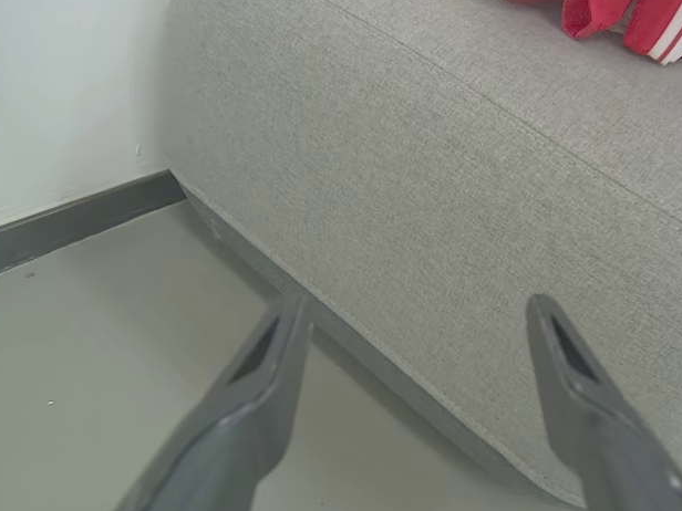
- the seat at (x=478, y=158) to point (x=57, y=486) dist: 41.1 centimeters
- 3D distance between point (x=167, y=86) and point (x=208, y=89): 6.2 centimeters
- the seat at (x=478, y=158) distance from viewpoint: 33.5 centimeters
- lens-to-point (x=445, y=27) distance: 36.4 centimeters
- 3D dist point (x=334, y=428) to point (x=445, y=27): 36.5 centimeters
- point (x=57, y=486) range from camera: 44.3 centimeters
- est. distance point (x=479, y=447) to point (x=434, y=141): 24.4 centimeters
